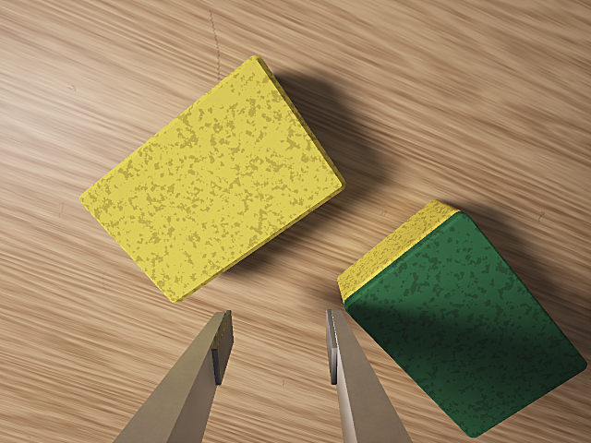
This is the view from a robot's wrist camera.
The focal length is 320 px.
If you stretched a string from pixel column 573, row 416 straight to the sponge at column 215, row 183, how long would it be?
about 25.9 centimeters
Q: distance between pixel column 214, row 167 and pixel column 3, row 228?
about 13.3 centimeters
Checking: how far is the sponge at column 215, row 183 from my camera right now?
about 13.1 centimeters
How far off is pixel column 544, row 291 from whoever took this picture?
about 18.1 centimeters
